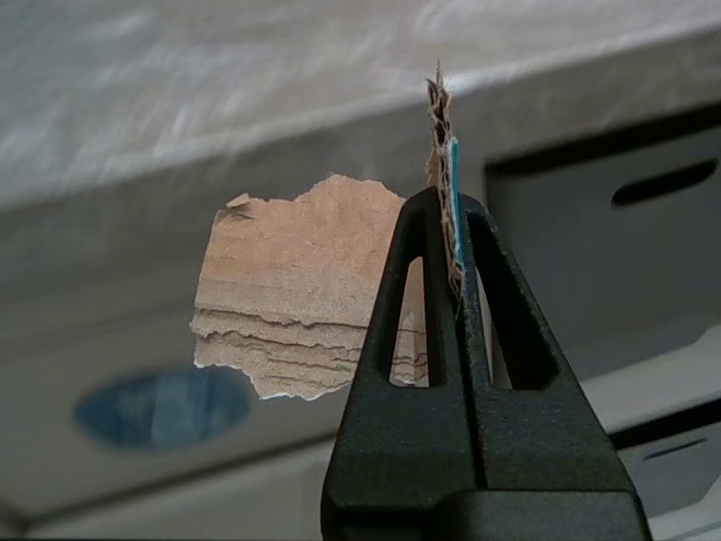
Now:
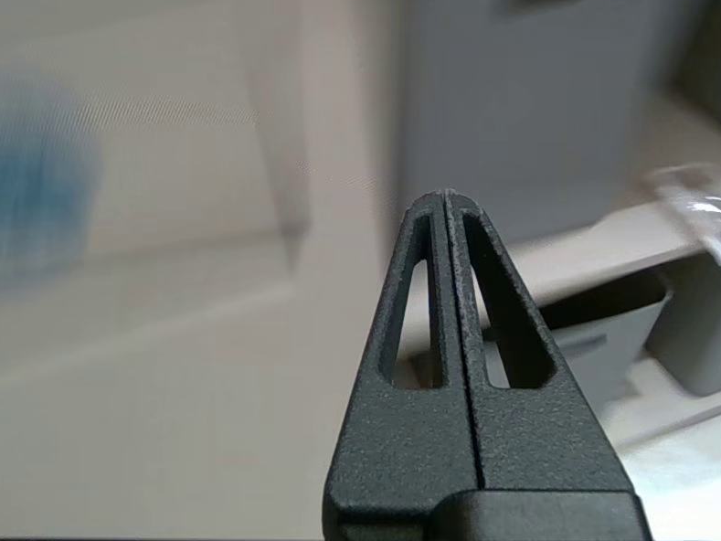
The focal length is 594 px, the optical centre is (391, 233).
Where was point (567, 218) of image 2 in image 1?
[669, 342]
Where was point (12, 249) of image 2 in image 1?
[193, 444]
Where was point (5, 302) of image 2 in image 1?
[185, 475]
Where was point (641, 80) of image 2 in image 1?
out of view
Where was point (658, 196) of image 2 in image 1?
out of view
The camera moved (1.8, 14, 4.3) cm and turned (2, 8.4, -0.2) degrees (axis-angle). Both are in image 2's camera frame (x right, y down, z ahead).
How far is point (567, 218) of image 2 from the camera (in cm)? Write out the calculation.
Same point in image 1: (669, 342)
Lens distortion: small
Corrected for the turn = (669, 342) rotated by (-2, -8.4, 0.2) degrees = (570, 358)
Parallax in y = 358 − 218 = 140 px
Pixels from centre = 358 − 233 = 125 px
Depth = (focal length × move down − pixels from centre × move ahead) ÷ parallax = (594 × 14 − 125 × 4.3) ÷ 140 = (8316 − 537.5) ÷ 140 = 7778.5 ÷ 140 = 55.6 cm
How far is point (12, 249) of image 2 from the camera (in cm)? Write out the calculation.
Same point in image 1: (193, 444)
Lens distortion: small
Corrected for the turn = (193, 444) rotated by (-2, -8.4, 0.2) degrees = (86, 481)
Parallax in y = 481 − 249 = 232 px
Pixels from centre = 481 − 233 = 248 px
Depth = (focal length × move down − pixels from centre × move ahead) ÷ parallax = (594 × 14 − 248 × 4.3) ÷ 232 = (8316 − 1066.4) ÷ 232 = 7249.6 ÷ 232 = 31.2 cm
